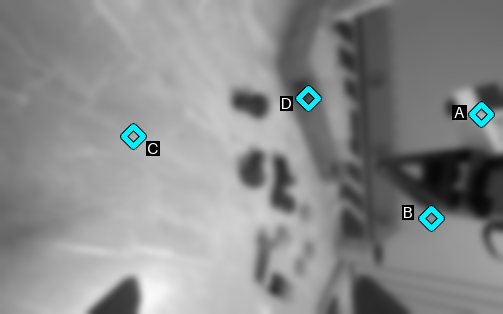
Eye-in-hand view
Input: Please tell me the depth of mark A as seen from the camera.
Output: around 26.0 centimetres
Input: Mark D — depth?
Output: around 35.1 centimetres
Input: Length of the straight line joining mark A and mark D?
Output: around 20.1 centimetres
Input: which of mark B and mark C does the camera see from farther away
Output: mark B
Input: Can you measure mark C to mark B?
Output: around 78.0 centimetres
